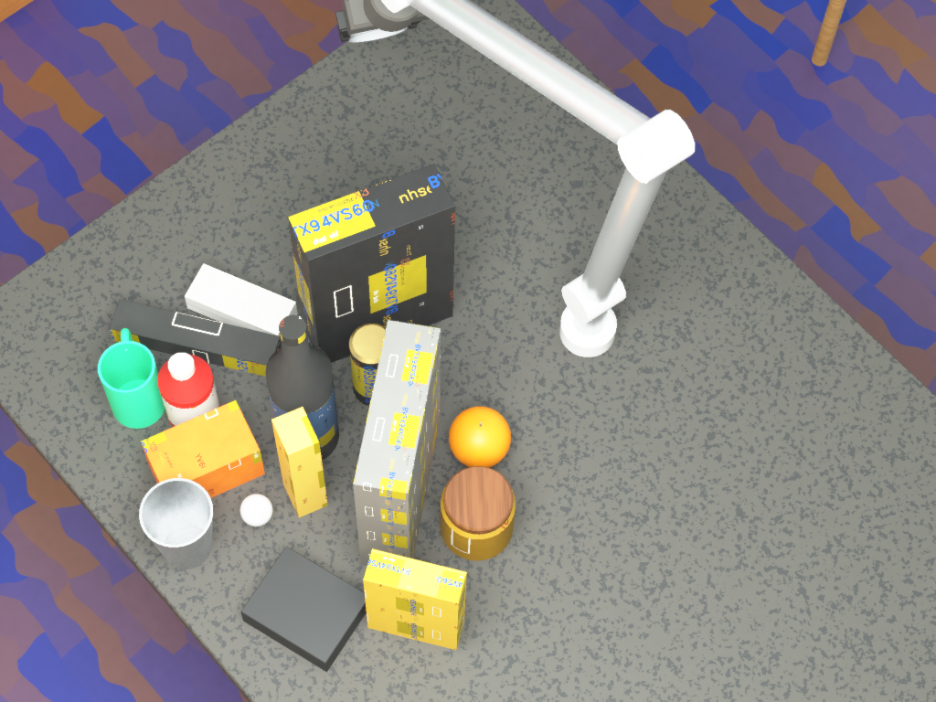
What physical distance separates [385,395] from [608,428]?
383 millimetres

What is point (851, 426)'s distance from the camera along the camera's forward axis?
242.4 cm

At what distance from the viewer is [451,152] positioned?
2.584m

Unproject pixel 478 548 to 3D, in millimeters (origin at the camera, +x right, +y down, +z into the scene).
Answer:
(12, 232, 2297)

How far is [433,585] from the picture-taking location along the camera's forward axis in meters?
2.142

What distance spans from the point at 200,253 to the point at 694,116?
1292mm

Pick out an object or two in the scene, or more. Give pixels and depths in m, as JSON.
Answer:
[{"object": "bottle", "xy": [303, 382], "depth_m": 2.205}]

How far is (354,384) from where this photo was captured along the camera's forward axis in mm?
2393

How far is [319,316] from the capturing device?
2.324 m

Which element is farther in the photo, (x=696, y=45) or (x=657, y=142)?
(x=696, y=45)

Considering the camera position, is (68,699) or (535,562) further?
(68,699)

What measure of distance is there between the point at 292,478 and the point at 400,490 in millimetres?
197

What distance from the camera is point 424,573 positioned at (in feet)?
7.047

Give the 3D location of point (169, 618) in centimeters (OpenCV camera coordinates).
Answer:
(-47.2, 42.3, 310.6)

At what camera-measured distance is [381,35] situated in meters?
2.563

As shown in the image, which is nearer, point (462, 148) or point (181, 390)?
point (181, 390)

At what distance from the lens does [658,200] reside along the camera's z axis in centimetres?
255.7

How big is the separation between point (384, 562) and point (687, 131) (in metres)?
0.581
